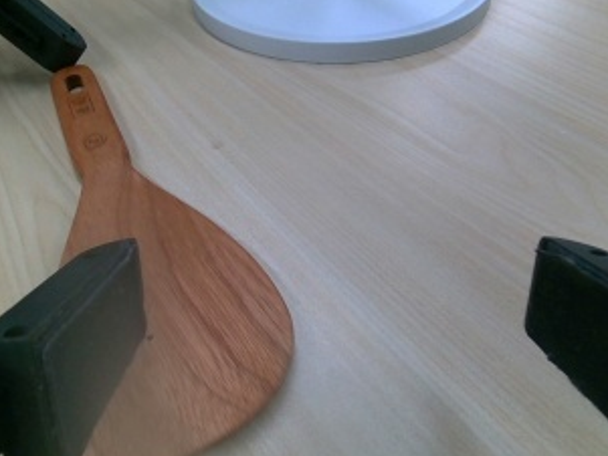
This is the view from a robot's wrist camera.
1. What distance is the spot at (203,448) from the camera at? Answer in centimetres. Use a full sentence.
From the viewpoint of this photo, the spot at (203,448) is 12.2 centimetres away.
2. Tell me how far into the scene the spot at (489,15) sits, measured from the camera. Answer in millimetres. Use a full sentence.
The camera is separated from the spot at (489,15) by 282 millimetres.
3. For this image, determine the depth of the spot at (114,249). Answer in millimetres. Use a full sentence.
From the viewpoint of this photo, the spot at (114,249) is 88 millimetres away.
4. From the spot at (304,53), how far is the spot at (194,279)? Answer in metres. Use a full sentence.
A straight line from the spot at (304,53) to the spot at (194,279) would be 0.156 metres long.
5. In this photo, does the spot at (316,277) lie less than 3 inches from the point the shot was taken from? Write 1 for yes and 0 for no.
0
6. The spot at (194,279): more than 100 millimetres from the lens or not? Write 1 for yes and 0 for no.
1
